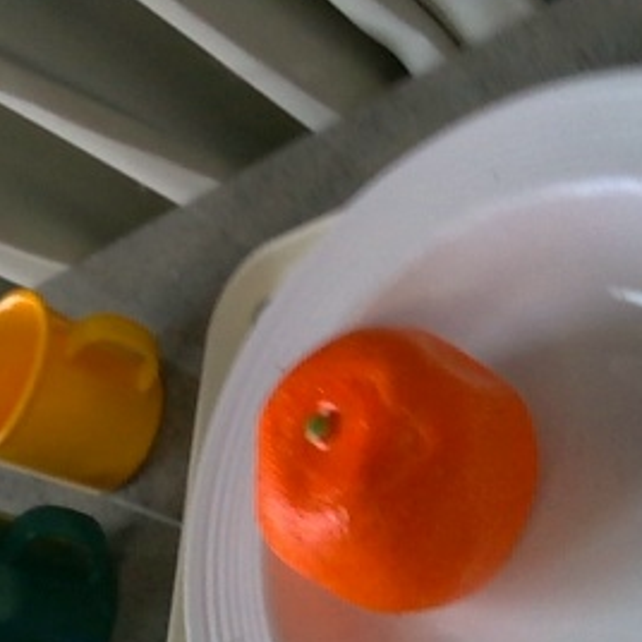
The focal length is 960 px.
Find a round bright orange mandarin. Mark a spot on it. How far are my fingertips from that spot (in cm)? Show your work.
Where the fingertips would meet: pixel (300, 575), depth ≈ 10.0 cm
Round bright orange mandarin: pixel (398, 456), depth ≈ 22.4 cm
Forward = object depth - fingertip depth = 22.4 - 10.0 = 12.4 cm
Right of the fingertips ≈ 3.3 cm
Down from the fingertips ≈ 0.0 cm
Total distance = √(forward² + right² + down²) = √(12.4² + 3.3² + 0.0²) = 12.8 cm
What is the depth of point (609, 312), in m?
0.262
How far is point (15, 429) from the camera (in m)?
0.378
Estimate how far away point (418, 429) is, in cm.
22.4
